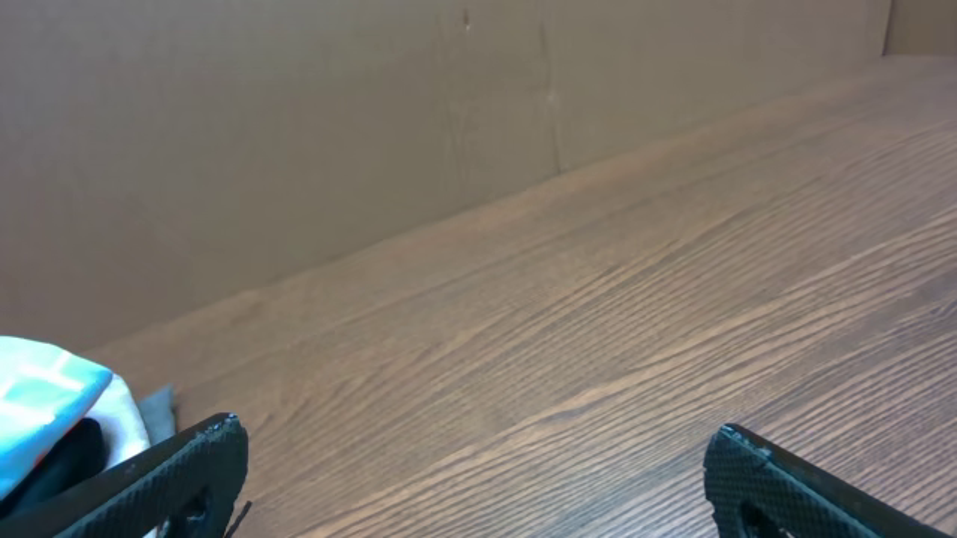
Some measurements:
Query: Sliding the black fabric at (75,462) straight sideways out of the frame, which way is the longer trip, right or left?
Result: Right
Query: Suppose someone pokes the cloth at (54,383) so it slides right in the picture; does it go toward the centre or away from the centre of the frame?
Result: Toward the centre
